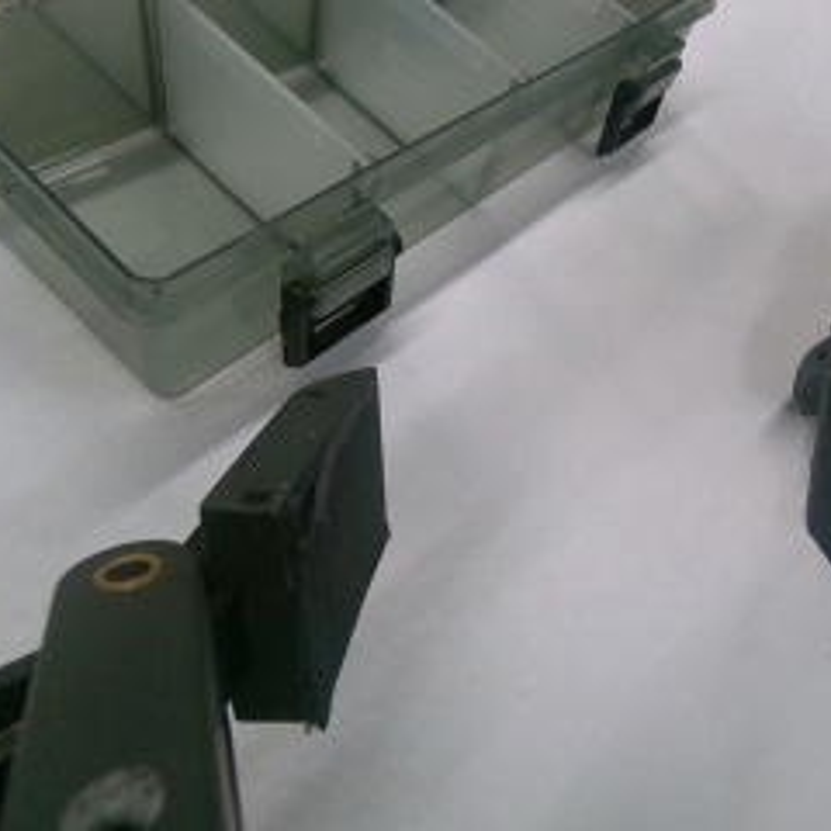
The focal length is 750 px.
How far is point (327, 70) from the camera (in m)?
0.21
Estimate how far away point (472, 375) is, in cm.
17.7
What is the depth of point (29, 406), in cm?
14.3
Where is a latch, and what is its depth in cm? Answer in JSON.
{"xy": [341, 268], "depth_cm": 14.3}
